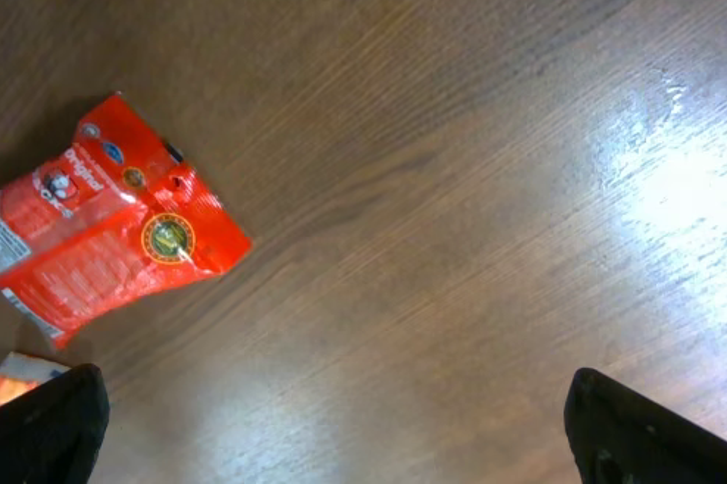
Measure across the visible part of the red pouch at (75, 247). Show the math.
True span ≈ 13.6 cm
Endpoints: (6, 296), (191, 168)
Apparent span = √((191 − 6)² + (296 − 168)²) = 225 px
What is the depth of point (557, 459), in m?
0.34
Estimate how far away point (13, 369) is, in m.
0.33
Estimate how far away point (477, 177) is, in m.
0.26
